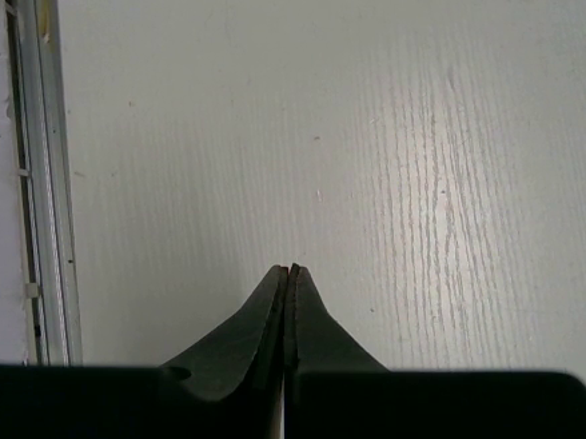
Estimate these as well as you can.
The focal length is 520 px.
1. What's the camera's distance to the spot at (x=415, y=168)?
about 10.7in
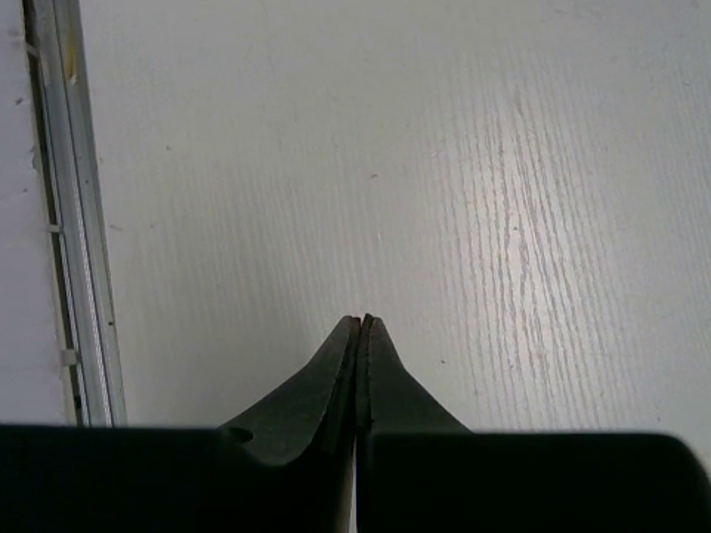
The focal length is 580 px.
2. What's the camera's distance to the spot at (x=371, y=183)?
about 10.9in
